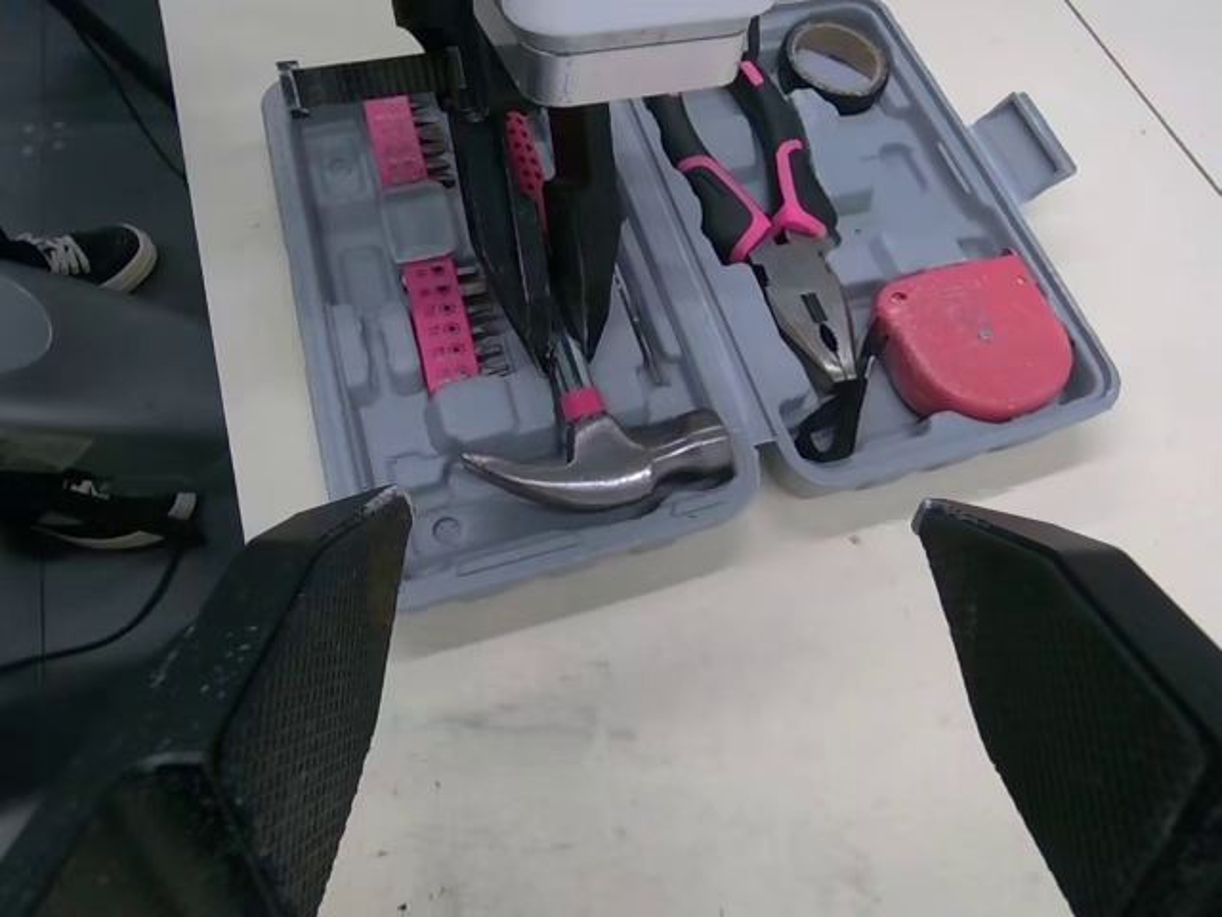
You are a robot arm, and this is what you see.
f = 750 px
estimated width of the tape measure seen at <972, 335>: 60 mm
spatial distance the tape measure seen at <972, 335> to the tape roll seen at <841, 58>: 136 mm
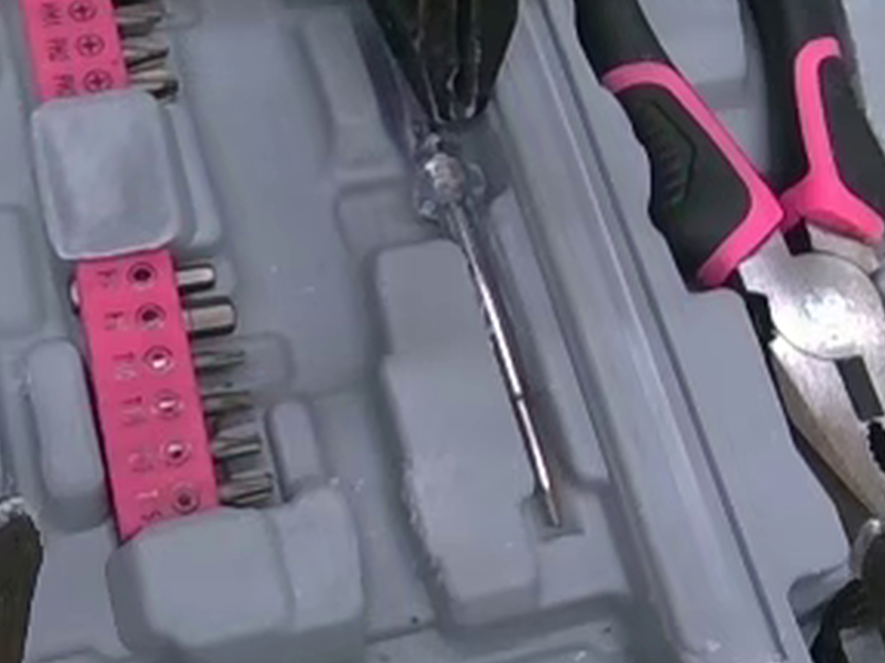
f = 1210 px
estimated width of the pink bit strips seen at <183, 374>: 16 mm
